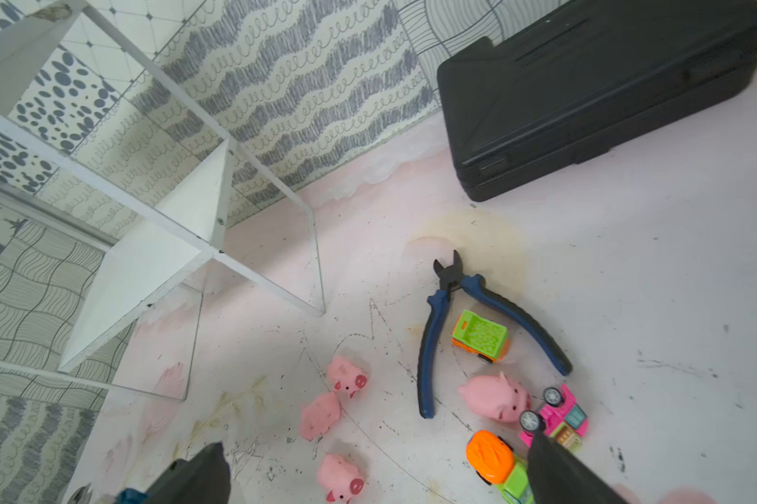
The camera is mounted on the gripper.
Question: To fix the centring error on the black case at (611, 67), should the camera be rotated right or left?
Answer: right

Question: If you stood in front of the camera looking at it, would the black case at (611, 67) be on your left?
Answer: yes

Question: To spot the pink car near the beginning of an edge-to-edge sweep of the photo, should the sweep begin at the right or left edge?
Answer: right

